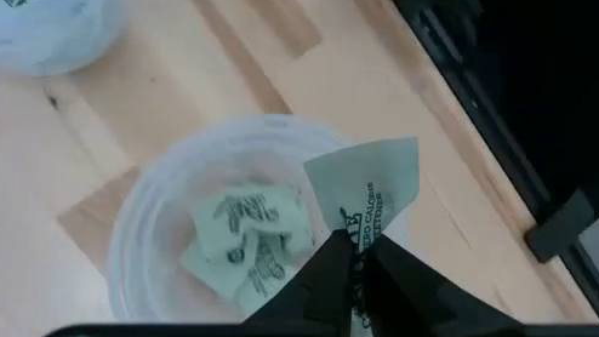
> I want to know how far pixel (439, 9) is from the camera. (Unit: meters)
about 0.238 meters
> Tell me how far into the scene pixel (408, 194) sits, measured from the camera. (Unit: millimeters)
about 97 millimeters
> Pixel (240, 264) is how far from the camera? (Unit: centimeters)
about 20.3 centimeters
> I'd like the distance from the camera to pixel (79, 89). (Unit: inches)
about 8.4 inches
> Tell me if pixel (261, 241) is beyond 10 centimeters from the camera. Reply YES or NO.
YES
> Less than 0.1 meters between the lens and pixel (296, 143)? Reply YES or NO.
NO
